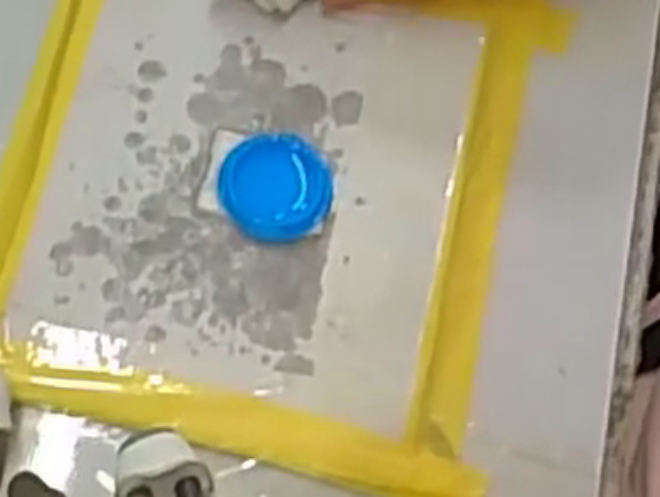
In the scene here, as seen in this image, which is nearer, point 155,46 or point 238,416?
point 238,416

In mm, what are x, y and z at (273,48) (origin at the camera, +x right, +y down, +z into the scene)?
(-16, -56, 347)

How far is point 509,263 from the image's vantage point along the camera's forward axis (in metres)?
0.337

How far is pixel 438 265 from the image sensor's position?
33.2 centimetres

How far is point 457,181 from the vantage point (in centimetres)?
33.9

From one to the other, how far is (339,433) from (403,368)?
0.024 metres

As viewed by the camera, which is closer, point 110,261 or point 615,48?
point 110,261

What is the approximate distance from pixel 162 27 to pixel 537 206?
4.52 inches

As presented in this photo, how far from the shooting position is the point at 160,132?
0.335 m

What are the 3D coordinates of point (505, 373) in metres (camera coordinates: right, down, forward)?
(0.045, 0.032, 0.327)

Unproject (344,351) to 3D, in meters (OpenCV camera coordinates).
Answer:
(0.003, 0.026, 0.321)

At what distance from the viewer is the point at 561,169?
0.350 metres

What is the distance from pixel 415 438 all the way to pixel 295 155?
3.14 inches

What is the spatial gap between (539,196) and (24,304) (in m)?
0.142

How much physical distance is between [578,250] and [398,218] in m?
0.050

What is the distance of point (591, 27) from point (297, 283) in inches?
4.68

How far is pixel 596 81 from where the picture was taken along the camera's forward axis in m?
0.364

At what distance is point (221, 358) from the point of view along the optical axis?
0.315 m

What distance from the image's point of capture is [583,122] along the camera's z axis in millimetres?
357

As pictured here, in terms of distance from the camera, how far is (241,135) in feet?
1.105

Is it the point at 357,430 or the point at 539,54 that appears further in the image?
the point at 539,54
